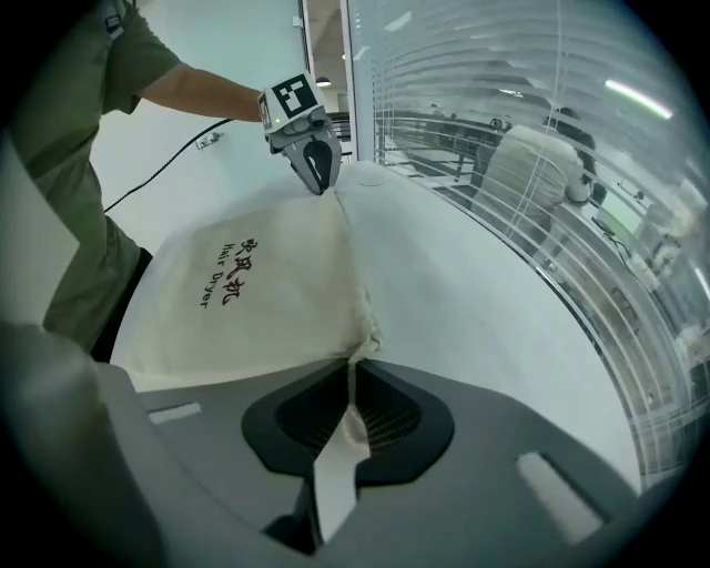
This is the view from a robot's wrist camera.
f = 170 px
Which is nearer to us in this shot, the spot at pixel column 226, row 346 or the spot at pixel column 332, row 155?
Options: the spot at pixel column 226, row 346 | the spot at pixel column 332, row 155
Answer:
the spot at pixel column 226, row 346
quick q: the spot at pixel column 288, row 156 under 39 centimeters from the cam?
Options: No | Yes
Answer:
Yes
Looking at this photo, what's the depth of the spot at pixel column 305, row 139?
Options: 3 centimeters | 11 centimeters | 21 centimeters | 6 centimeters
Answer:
21 centimeters
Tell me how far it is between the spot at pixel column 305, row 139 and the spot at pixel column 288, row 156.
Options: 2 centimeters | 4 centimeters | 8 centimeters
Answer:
4 centimeters
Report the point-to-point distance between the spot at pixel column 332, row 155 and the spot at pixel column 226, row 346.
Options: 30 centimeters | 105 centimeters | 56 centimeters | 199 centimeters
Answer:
30 centimeters
